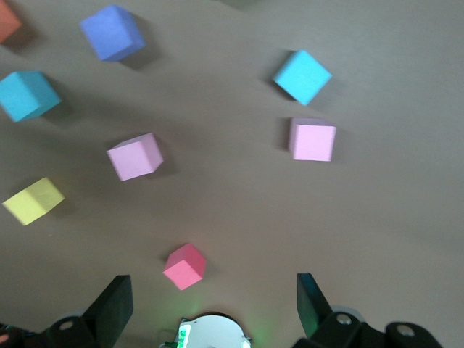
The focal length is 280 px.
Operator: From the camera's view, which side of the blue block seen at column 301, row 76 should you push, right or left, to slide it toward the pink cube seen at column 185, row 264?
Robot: right
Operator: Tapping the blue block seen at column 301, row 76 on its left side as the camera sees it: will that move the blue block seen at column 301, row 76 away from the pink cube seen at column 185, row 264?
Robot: yes
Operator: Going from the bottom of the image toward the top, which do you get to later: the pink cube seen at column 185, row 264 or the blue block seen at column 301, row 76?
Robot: the blue block
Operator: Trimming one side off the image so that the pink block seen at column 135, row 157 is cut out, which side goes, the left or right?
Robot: left
